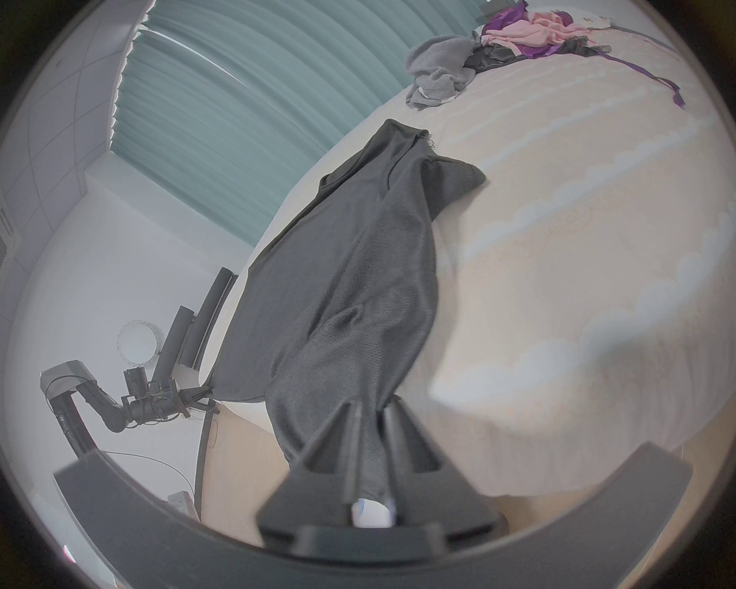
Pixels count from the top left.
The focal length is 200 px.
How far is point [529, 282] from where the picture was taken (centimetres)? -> 7.8 centimeters
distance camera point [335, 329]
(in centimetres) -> 15.5 centimeters
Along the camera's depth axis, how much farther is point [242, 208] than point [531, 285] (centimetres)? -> 189.4 centimeters
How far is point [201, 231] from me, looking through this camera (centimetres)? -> 191.6 centimeters
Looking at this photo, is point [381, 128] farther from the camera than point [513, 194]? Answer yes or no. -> yes
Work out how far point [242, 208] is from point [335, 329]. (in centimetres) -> 253.5 centimeters
